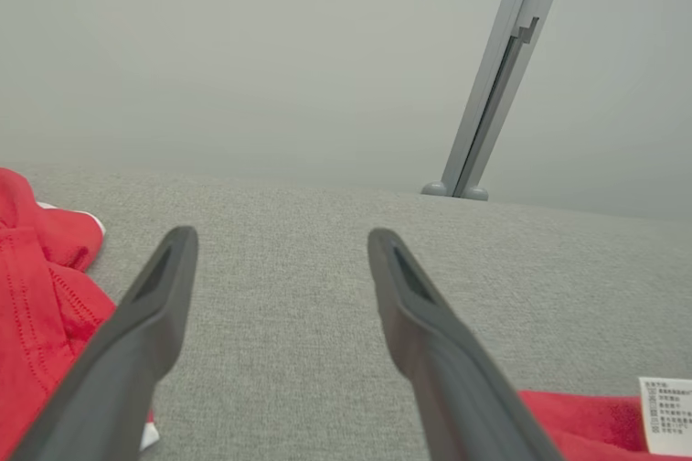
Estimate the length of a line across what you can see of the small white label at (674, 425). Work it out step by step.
Actual span ≈ 3.1 cm
Edges: (671, 379), (677, 455)
Span in pixels = sqrt((677 - 671)^2 + (455 - 379)^2) = 76 px
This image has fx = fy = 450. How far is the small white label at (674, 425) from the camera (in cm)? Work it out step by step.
Distance = focal length * actual span / span in pixels = 450 * 3.1 / 76 = 18.4 cm
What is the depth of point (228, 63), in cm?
63.7
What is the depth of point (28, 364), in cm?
20.2
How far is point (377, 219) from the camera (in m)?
0.37
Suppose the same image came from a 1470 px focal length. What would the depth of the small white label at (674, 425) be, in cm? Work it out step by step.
Distance = focal length * actual span / span in pixels = 1470 * 3.1 / 76 = 60.0 cm
